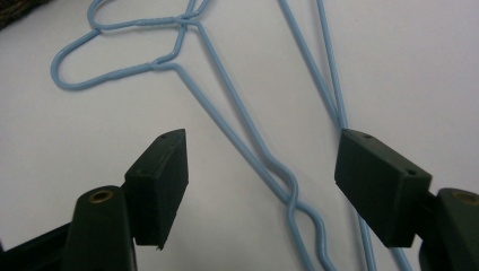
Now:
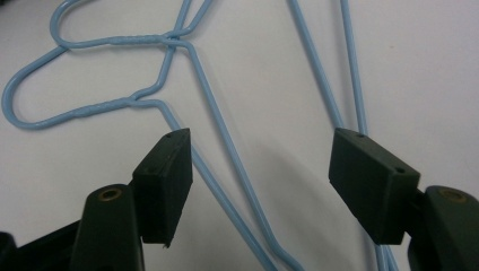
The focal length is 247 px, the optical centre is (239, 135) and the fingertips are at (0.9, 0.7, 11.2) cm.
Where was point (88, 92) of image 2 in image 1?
[118, 61]
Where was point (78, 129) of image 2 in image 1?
[111, 88]
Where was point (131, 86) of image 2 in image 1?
[153, 55]
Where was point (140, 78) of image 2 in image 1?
[160, 49]
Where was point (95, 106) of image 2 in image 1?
[124, 70]
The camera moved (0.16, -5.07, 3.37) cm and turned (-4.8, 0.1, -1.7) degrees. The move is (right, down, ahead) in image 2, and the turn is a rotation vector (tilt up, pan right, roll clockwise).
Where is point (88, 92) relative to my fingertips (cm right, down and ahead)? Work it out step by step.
Same point in image 1: (118, 61)
Lens distortion: small
With the camera's turn undone = (118, 61) rotated by (4.8, -0.1, 1.7) degrees = (116, 34)
Parallax in y = 34 - 92 = -58 px
Pixels from centre = 34 - 135 = -101 px
Depth = (focal length * move down - pixels from centre * move ahead) / parallax = (247 * (-5.07) - (-101) * 3.37) / (-58) = (-1252.29 - (-340.37)) / (-58) = -911.92 / (-58) = 15.7 cm
Right of the camera = (x - centre x) * depth / focal length = (88 - 239) * 15.7 / 247 = -9.6 cm
Down from the camera = (y - centre y) * depth / focal length = (92 - 135) * 15.7 / 247 = -2.7 cm
Offset = (right, down, depth) - fingertips = (-9.6, -2.7, 15.7) - (0.9, 0.7, 11.2) = (-10.5, -3.4, 4.5) cm
Between the fingers? no
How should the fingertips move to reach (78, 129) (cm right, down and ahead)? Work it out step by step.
Same point in image 1: (111, 88)
Lens distortion: small
With the camera's turn undone = (111, 88) rotated by (4.8, -0.1, 1.7) degrees = (110, 62)
Parallax in y = 62 - 129 = -67 px
Pixels from centre = 62 - 135 = -73 px
Depth = (focal length * move down - pixels from centre * move ahead) / parallax = (247 * (-5.07) - (-73) * 3.37) / (-67) = (-1252.29 - (-246.01)) / (-67) = -1006.28 / (-67) = 15.0 cm
Right of the camera = (x - centre x) * depth / focal length = (78 - 239) * 15.0 / 247 = -9.8 cm
Down from the camera = (y - centre y) * depth / focal length = (129 - 135) * 15.0 / 247 = -0.4 cm
Offset = (right, down, depth) - fingertips = (-9.8, -0.4, 15.0) - (0.9, 0.7, 11.2) = (-10.7, -1.1, 3.8) cm
Between the fingers? no
